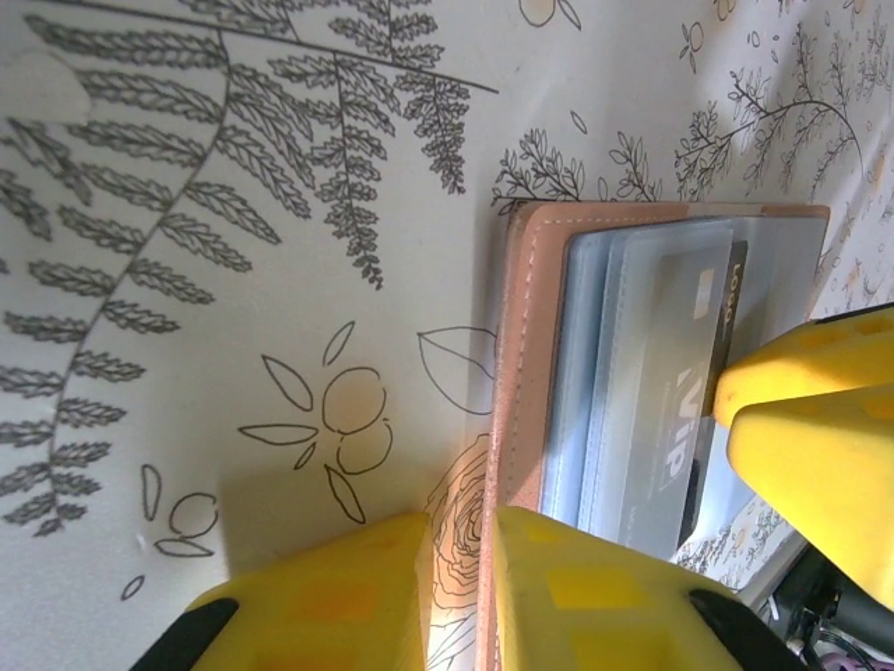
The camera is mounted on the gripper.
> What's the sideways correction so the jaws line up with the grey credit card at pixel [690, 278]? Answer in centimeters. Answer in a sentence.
Seen from the wrist camera, the grey credit card at pixel [690, 278] is offset from the fingertips by 5.1 cm to the right.
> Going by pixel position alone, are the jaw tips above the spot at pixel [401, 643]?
Yes.
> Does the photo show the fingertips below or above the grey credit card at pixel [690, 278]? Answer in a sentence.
The fingertips appear below the grey credit card at pixel [690, 278] in the photo.
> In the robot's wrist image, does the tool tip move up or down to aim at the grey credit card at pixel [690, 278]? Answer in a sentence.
In the wrist camera frame, the gripper points at the grey credit card at pixel [690, 278] by going up.
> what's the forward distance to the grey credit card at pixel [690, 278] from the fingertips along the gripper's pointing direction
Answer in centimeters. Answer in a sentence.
In the gripper's forward direction, the gap from the tips to the grey credit card at pixel [690, 278] measures 4.5 cm.
